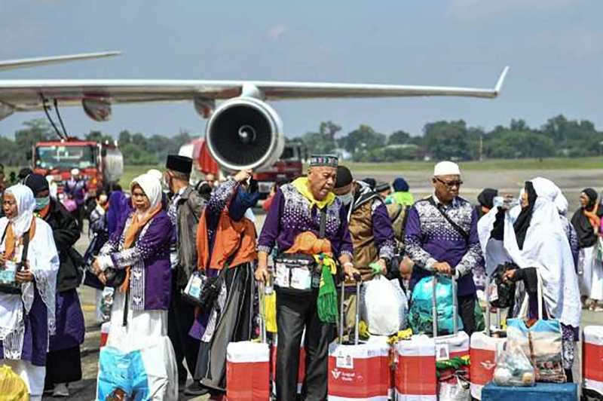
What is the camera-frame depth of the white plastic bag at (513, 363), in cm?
1039.6
